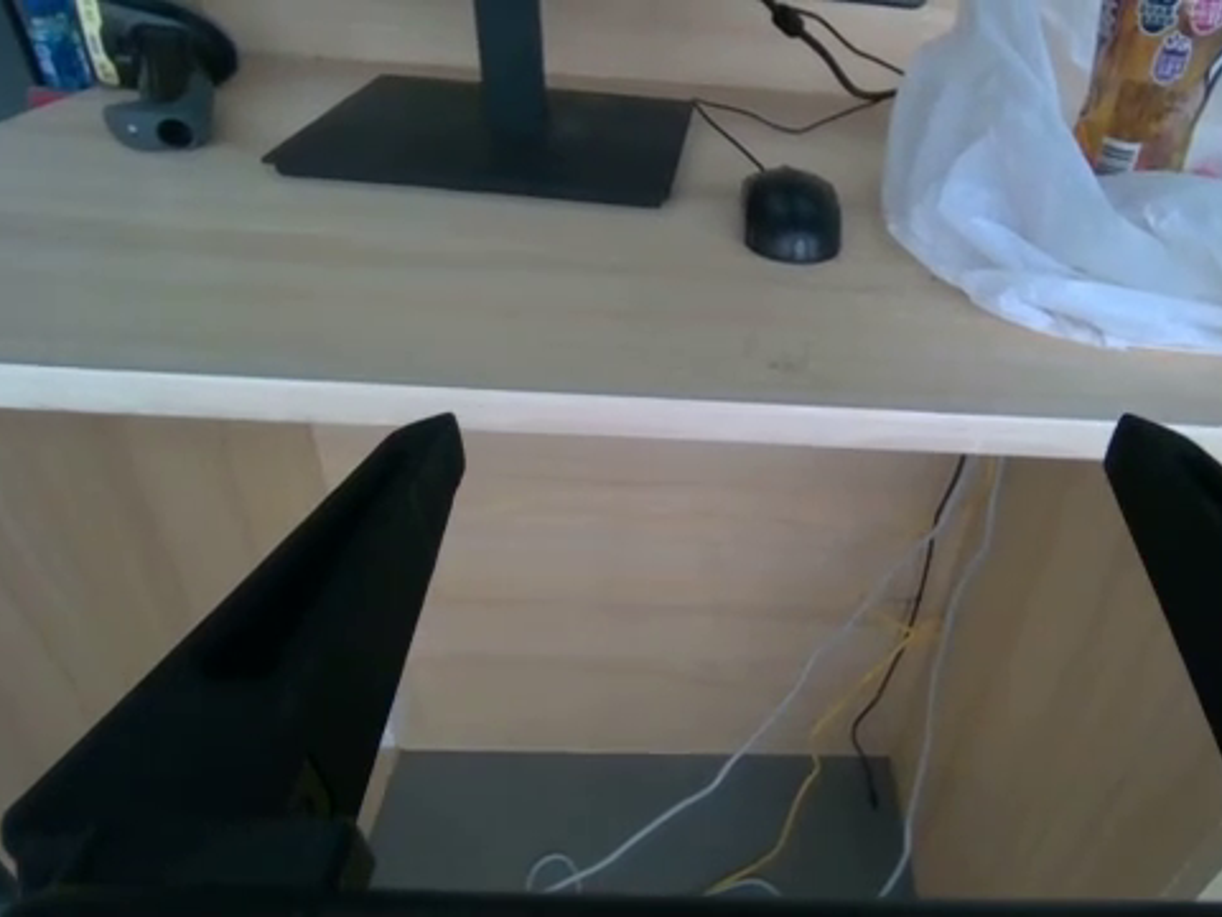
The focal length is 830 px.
> Give your best guess for how wide the black mouse @ column 790, row 199 is.
To fit around the black mouse @ column 790, row 199, the fingers should spread 0.047 m.
> The black mouse @ column 790, row 199 — depth?
The black mouse @ column 790, row 199 is at a depth of 0.413 m.
